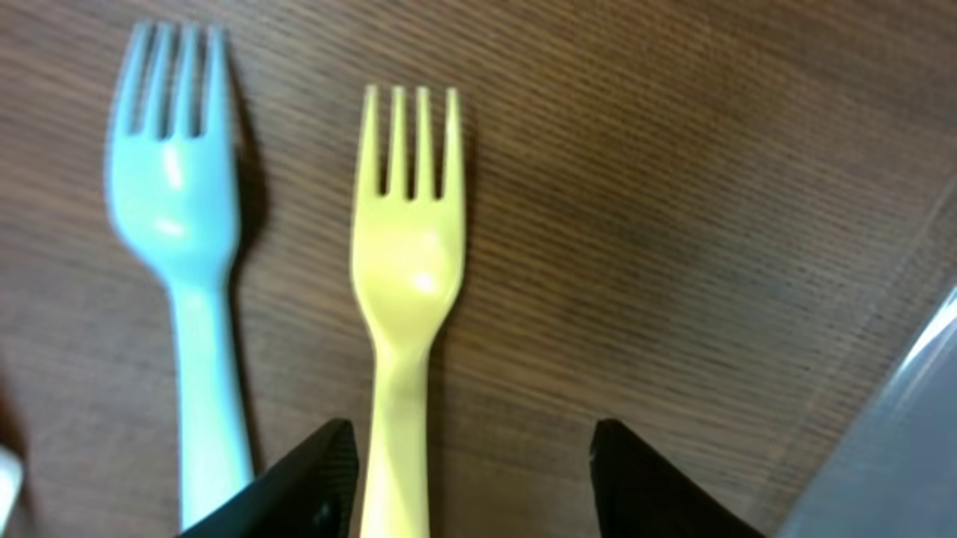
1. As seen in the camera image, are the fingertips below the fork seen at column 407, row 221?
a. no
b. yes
b.
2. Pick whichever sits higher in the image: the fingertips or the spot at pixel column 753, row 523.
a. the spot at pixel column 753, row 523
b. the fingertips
b.
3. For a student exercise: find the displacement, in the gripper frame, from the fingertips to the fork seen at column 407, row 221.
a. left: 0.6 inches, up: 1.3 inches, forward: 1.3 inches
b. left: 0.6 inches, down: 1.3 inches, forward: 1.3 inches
a.
